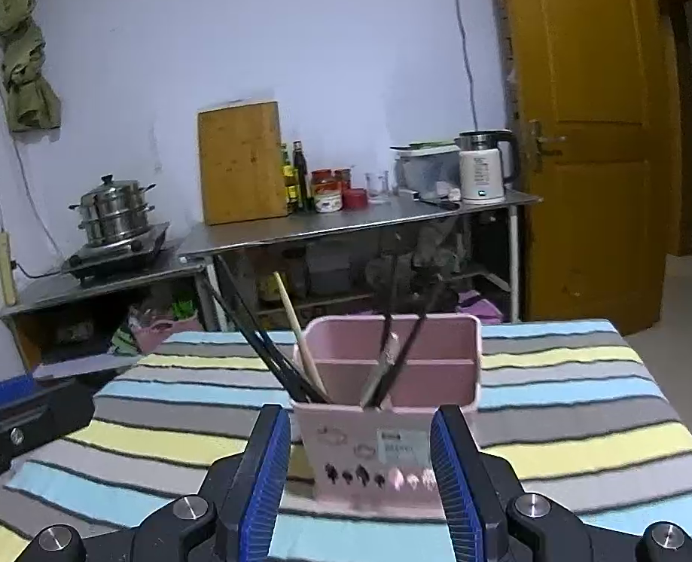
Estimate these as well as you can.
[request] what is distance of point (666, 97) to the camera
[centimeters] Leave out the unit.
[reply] 157.6
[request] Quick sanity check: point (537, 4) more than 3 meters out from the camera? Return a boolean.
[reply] false
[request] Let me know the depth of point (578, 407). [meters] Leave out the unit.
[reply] 0.434
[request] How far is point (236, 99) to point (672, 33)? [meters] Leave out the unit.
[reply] 2.957
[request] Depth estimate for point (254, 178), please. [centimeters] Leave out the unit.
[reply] 167.2
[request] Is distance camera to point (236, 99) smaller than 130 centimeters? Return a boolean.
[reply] false
